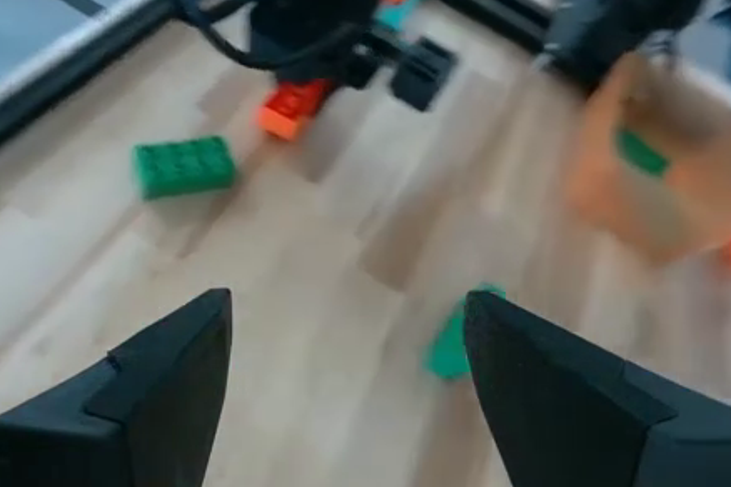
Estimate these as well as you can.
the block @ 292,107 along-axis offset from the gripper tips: 294mm
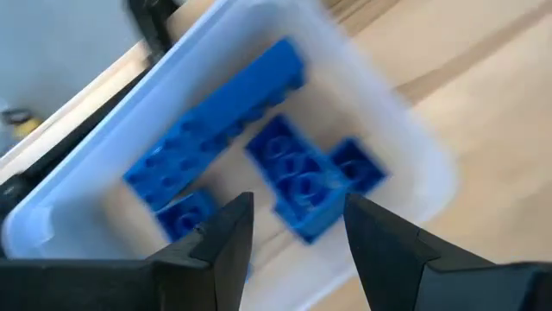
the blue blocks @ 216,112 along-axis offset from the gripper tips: 53mm
